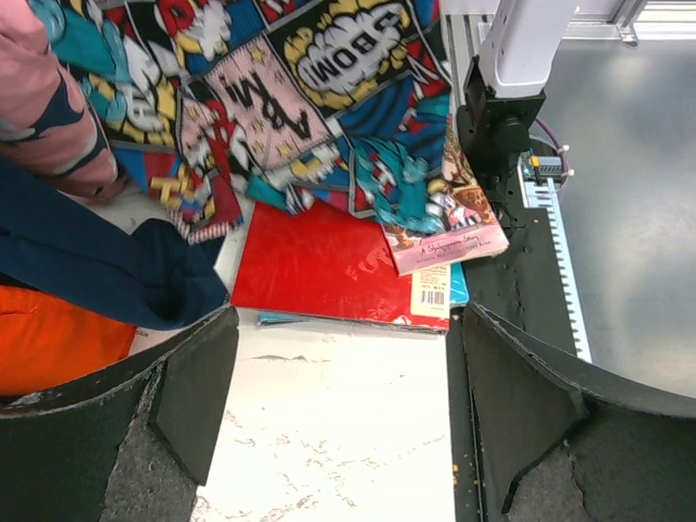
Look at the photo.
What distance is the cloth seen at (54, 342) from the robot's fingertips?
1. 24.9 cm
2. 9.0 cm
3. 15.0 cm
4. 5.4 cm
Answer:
1. 24.9 cm
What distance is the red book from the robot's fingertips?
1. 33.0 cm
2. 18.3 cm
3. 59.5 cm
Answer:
1. 33.0 cm
